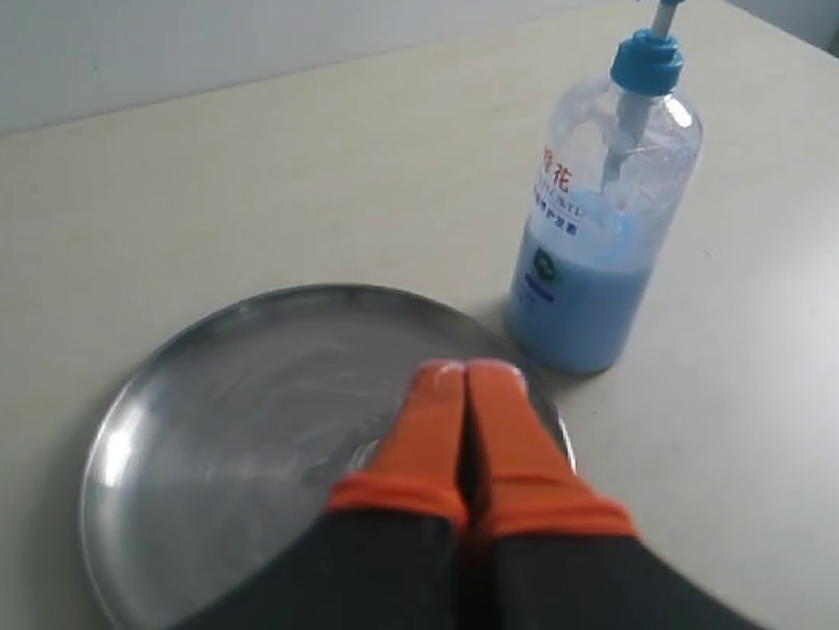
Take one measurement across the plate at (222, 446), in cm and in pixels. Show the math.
Physical size: about 24.8 cm
Edges: (80, 515), (500, 341)
Size in pixels = sqrt((500 - 80)^2 + (515 - 341)^2) = 455 px
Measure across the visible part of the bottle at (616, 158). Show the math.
Physical size: about 7.7 cm
Edges: (550, 136), (686, 182)
Size in pixels = sqrt((686 - 550)^2 + (182 - 136)^2) = 144 px
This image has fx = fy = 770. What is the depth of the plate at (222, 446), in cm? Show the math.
Depth = focal length * physical size / size in pixels = 770 * 24.8 / 455 = 42.0 cm
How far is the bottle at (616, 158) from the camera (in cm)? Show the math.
Depth = focal length * physical size / size in pixels = 770 * 7.7 / 144 = 41.2 cm
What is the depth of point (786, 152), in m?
0.747
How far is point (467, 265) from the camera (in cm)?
56.3
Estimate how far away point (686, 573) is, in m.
0.404
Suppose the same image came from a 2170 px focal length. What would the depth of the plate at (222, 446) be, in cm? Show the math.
Depth = focal length * physical size / size in pixels = 2170 * 24.8 / 455 = 118.3 cm
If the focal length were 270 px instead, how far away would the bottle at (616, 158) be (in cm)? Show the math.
Depth = focal length * physical size / size in pixels = 270 * 7.7 / 144 = 14.4 cm
